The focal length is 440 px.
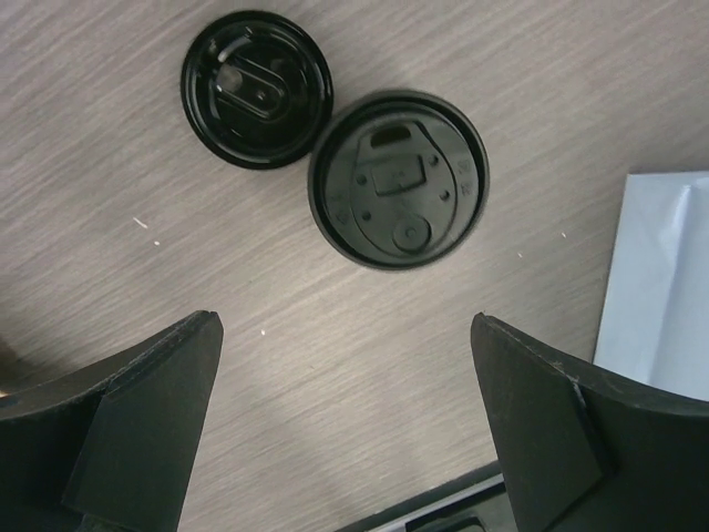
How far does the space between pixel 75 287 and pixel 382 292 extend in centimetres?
23.0

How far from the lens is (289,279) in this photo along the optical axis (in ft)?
1.066

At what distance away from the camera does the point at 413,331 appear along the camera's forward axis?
34.4 cm

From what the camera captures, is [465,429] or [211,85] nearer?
[211,85]

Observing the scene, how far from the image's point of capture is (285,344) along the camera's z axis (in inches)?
13.55

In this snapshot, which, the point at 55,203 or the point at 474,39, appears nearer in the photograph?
the point at 474,39

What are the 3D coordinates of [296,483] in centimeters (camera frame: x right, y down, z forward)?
(-5.4, 19.7, 39.6)

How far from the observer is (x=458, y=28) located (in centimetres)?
26.9

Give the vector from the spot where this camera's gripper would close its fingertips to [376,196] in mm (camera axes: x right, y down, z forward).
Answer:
(13, -51, 53)

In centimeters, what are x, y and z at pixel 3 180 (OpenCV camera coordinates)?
(-23.9, -6.0, 29.3)

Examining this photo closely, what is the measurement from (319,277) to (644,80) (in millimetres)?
257

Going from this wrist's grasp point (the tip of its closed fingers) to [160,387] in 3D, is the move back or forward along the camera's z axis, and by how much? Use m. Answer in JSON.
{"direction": "back", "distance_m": 0.048}

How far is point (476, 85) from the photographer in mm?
282

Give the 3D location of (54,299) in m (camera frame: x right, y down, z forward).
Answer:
(-0.227, 0.024, 0.325)

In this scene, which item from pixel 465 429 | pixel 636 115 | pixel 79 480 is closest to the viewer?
pixel 79 480

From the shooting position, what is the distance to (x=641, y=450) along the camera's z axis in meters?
0.064

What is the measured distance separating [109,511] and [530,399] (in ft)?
0.300

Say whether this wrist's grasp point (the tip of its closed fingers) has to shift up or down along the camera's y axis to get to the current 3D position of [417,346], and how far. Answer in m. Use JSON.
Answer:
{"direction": "down", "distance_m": 0.044}

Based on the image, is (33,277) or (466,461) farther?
(466,461)

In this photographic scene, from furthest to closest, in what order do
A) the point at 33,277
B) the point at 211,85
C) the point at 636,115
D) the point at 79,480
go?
the point at 33,277 > the point at 636,115 > the point at 211,85 > the point at 79,480

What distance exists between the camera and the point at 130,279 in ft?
1.052

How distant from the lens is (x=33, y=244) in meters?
0.309

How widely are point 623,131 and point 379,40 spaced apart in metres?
0.177

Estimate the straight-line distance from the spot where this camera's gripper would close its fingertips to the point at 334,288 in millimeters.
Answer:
180

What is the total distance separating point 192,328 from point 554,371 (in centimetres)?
9.4

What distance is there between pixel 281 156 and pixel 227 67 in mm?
62

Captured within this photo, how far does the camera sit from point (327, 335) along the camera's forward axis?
0.343m
